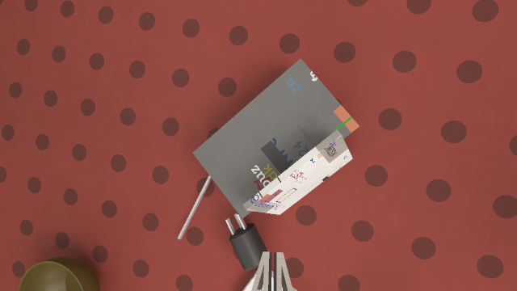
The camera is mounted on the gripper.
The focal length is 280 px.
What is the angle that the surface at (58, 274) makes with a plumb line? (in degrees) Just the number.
48
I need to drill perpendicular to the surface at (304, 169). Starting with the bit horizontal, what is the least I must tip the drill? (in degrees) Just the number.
21
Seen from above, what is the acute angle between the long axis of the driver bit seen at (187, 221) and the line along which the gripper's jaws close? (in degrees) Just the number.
63
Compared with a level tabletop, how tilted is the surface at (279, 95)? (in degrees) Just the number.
0
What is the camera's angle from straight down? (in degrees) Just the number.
12
